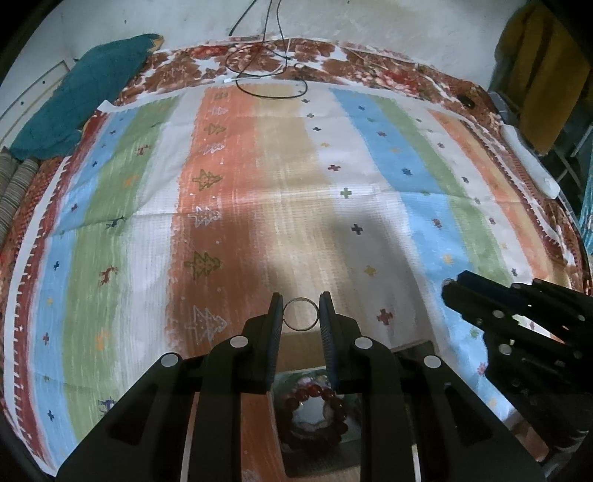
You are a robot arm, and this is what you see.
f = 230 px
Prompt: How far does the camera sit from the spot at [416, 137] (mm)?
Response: 442 mm.

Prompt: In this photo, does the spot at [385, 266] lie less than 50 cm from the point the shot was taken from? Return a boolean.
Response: True

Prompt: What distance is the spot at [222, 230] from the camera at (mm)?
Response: 260 mm.

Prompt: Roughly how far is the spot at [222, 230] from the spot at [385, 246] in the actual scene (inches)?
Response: 8 in.

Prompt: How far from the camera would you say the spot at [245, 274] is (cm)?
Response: 24 cm.

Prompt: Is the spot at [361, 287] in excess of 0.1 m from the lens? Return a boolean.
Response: True

